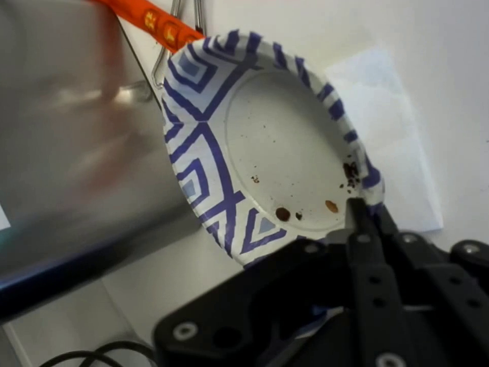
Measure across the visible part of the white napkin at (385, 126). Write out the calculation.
Actual size ≈ 12.7 cm
Edges: (353, 55), (432, 229)
Size in the image = √((432 − 353)² + (229 − 55)²) = 191 px
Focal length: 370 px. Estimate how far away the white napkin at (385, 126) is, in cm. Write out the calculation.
Depth = focal length × actual size ÷ size in the image = 370 × 12.7 ÷ 191 = 24.6 cm
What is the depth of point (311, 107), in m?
0.21
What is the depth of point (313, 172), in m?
0.23
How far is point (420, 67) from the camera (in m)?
0.23
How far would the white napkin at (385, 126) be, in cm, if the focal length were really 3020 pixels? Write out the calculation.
Depth = focal length × actual size ÷ size in the image = 3020 × 12.7 ÷ 191 = 200.8 cm
